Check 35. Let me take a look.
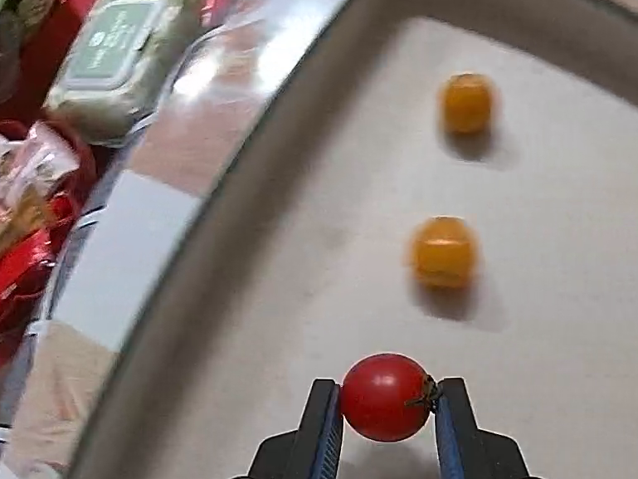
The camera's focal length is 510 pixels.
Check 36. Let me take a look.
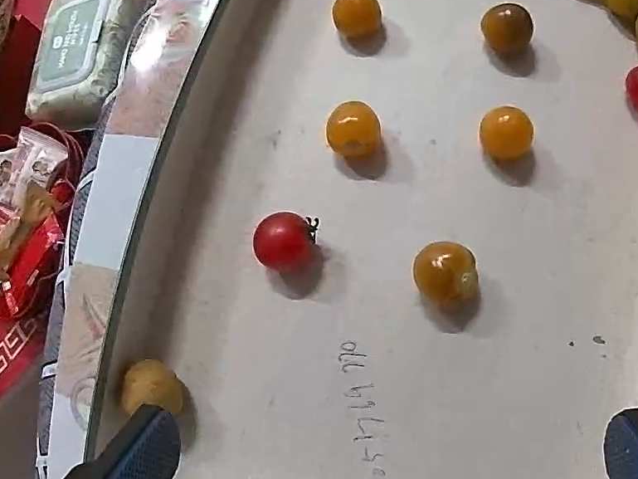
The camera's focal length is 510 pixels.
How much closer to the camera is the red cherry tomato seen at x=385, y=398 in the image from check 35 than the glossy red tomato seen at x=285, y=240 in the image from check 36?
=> 66 mm.
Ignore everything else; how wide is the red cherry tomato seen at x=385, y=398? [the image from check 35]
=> 22 mm.
